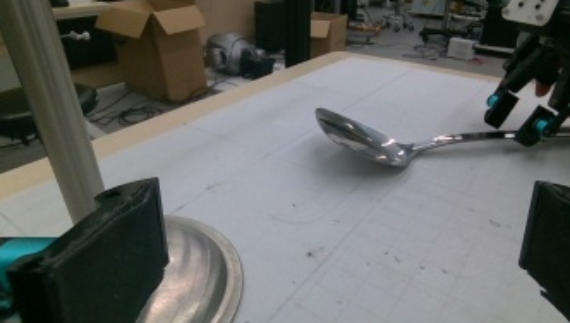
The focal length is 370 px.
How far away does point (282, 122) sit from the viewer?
0.447 m

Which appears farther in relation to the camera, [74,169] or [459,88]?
[459,88]

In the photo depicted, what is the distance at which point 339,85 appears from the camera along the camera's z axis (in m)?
0.569

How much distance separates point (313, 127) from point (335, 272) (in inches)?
8.82

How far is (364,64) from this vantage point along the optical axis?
0.670m

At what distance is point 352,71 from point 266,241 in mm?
443

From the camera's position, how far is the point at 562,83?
33.8cm

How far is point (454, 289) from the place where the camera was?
22.3cm

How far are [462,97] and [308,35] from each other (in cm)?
108.1

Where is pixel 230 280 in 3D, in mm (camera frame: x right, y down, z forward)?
(-33, 74, 231)

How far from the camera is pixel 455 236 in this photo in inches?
10.45

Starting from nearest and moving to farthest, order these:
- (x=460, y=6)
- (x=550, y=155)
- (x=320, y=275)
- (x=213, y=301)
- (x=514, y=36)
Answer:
1. (x=213, y=301)
2. (x=320, y=275)
3. (x=550, y=155)
4. (x=514, y=36)
5. (x=460, y=6)

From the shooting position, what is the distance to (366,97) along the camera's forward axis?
524mm

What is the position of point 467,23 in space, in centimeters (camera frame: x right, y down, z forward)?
(179.7, -135.7, 358.7)

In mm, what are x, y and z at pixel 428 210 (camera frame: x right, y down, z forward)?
(116, 40, 293)

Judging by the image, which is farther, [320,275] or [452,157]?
[452,157]

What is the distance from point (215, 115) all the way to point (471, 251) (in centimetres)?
32.6

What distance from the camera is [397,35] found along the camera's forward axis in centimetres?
379.6

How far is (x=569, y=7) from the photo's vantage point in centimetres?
31.9

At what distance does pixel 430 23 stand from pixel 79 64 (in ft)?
11.322

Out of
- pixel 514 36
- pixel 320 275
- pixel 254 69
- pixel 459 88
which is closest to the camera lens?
pixel 320 275

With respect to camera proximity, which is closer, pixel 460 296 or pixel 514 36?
pixel 460 296

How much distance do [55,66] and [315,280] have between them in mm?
177
